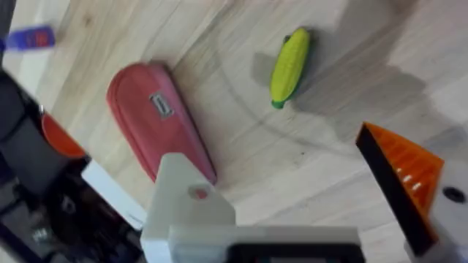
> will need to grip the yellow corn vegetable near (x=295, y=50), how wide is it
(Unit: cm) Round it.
3
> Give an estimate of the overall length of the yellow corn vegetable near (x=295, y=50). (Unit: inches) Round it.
4
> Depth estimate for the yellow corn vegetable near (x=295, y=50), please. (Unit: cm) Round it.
29
